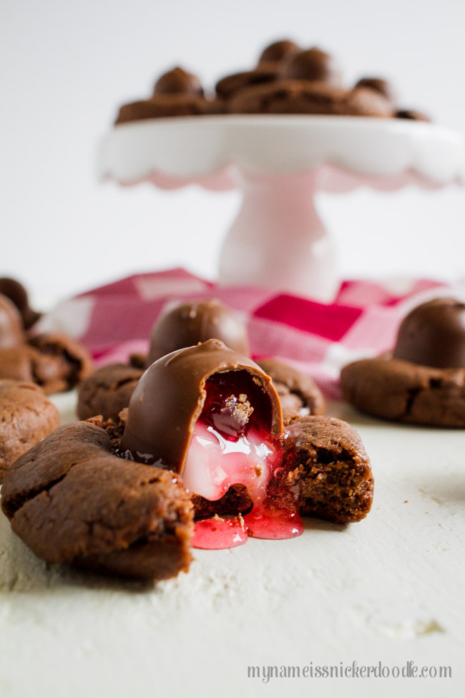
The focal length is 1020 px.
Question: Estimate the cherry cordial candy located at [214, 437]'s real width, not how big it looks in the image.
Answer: 2.8 cm

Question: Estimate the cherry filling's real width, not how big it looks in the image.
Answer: 1.9 cm

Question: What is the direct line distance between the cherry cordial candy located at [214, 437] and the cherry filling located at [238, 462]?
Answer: 0.7 cm

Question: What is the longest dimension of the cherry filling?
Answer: 3.0 cm

